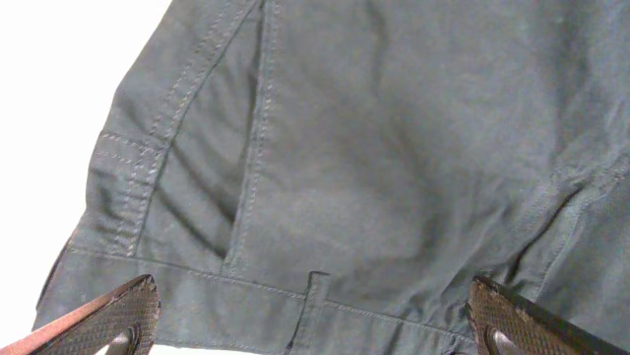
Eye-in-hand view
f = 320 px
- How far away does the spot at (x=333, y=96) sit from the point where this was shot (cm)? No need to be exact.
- about 18 cm
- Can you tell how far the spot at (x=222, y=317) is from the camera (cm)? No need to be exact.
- about 17 cm
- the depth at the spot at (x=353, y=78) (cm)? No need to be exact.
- about 18 cm
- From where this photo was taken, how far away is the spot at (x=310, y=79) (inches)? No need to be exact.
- about 7 in
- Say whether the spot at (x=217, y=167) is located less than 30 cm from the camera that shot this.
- yes
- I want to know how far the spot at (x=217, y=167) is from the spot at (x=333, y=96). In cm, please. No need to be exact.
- about 7 cm
